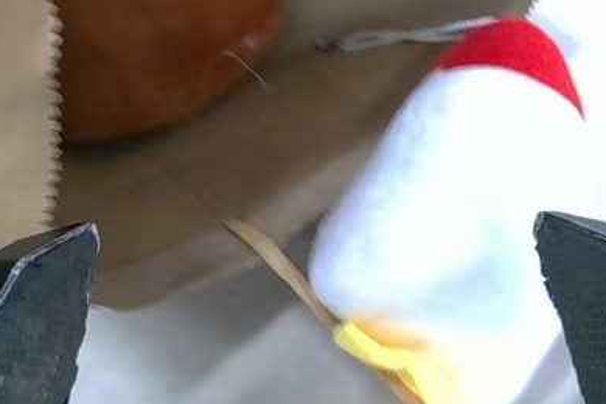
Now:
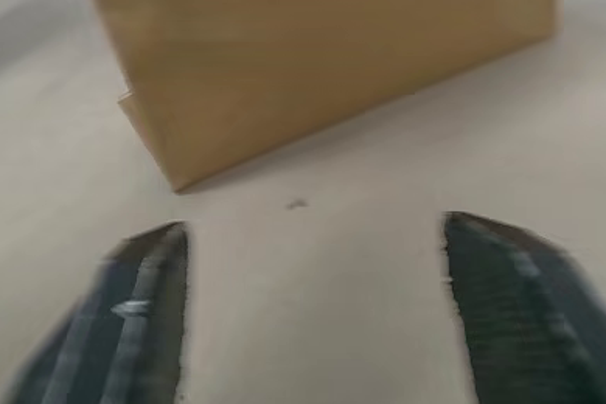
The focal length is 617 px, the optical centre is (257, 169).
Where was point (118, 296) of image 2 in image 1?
on the gripper
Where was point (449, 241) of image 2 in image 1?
on the gripper
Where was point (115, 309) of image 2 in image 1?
on the gripper
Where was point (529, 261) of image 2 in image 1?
on the gripper
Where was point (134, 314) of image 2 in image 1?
on the gripper
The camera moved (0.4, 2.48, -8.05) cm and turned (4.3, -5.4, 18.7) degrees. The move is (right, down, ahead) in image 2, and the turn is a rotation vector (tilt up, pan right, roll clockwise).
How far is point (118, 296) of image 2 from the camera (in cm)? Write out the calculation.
Same point in image 1: it moves with the camera, so can't triangulate
Depth ≈ 7.2 cm
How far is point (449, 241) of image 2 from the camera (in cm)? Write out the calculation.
Same point in image 1: it moves with the camera, so can't triangulate
Depth ≈ 10.1 cm
